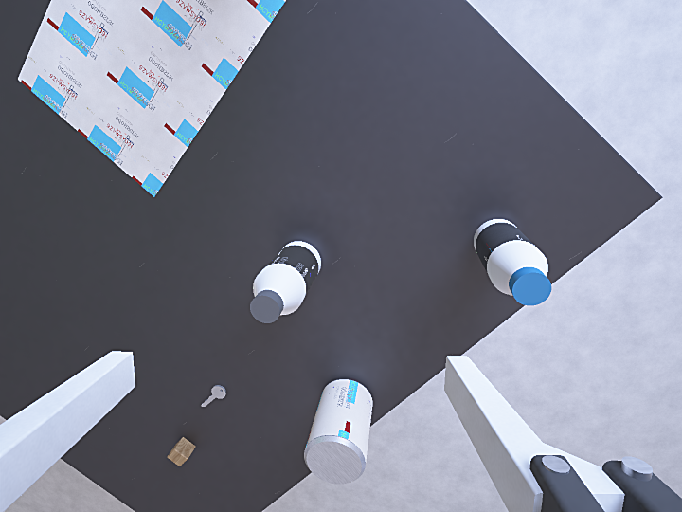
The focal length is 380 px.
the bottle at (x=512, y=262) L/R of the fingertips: Right.
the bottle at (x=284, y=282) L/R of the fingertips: Left.
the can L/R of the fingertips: Right.
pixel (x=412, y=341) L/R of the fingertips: Right.
